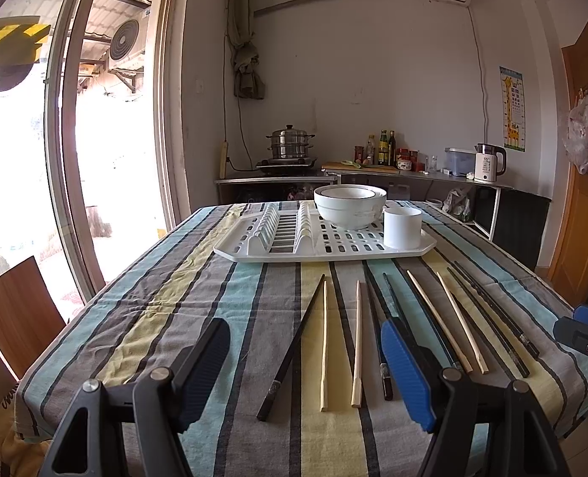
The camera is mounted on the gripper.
**Question:** Please determine how far apart the spot at x=185, y=70 and the spot at x=174, y=94 are. [m] Number only.
**Answer:** 0.147

**Question:** At what distance from the camera does the spot at x=309, y=277 appear? [m] Number only.
**Answer:** 0.362

**Question:** How far from the camera would you say the spot at x=421, y=192 is? [m] Number only.
**Answer:** 1.706

**Question:** camera to the spot at x=290, y=103 distance pls
[m] Number only.
**Answer:** 1.717

**Question:** Identify whichever of the spot at x=174, y=94 and the spot at x=224, y=36 lies farther from the camera.
**Answer:** spot at x=224, y=36

**Question:** Is it the spot at x=103, y=348 or the spot at x=185, y=70 that's closer to the camera?
**Answer:** spot at x=103, y=348

